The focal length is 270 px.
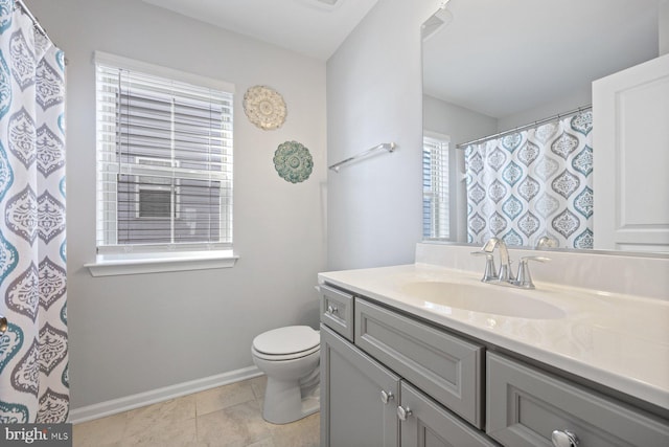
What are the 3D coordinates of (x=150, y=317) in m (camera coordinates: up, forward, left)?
(-0.59, 1.71, 1.16)

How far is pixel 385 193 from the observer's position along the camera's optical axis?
1.65m

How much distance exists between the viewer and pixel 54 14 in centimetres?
149

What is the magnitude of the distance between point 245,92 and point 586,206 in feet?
6.72

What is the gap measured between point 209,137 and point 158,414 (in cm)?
176

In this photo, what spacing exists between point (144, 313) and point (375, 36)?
2252 mm

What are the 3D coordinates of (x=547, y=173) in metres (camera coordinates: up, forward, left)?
(0.17, 0.94, -0.73)

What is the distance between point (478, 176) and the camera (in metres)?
1.19

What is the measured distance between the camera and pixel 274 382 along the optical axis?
5.04 feet

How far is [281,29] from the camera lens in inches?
76.2

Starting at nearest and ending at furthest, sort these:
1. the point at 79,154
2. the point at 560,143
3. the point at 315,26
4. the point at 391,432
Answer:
the point at 391,432 → the point at 560,143 → the point at 79,154 → the point at 315,26

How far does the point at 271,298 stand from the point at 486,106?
181cm

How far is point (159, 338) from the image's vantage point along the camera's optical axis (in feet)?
5.69

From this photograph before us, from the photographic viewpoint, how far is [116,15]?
163 cm

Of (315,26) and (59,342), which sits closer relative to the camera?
(59,342)

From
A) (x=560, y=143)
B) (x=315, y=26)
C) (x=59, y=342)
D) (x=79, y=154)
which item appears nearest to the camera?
(x=560, y=143)

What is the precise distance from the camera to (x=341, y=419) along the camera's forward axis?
3.30 ft

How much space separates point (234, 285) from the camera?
6.42ft

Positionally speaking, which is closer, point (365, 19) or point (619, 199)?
point (619, 199)

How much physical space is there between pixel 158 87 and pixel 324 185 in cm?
132

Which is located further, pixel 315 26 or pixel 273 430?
pixel 315 26

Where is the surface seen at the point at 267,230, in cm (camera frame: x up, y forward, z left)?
(-6, 208, 51)

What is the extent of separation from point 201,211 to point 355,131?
4.01 ft
